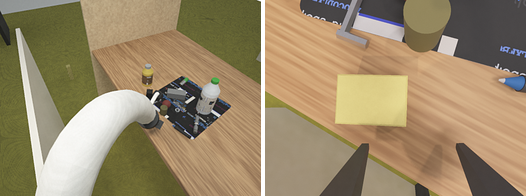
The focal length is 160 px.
- 3D distance between the cylinder seen at (425, 23) and the hex key seen at (347, 25) (m): 0.075
- the surface at (374, 78) distance to camera (m): 0.111
- depth excess of the hex key seen at (347, 25) over the block seen at (372, 100) (m): 0.037
- deeper of the cylinder seen at (425, 23) and the surface at (517, 77): surface at (517, 77)
- the surface at (496, 79) depth from viewpoint (m): 0.142
- far object the surface at (414, 9) vs the surface at (315, 57): surface at (315, 57)
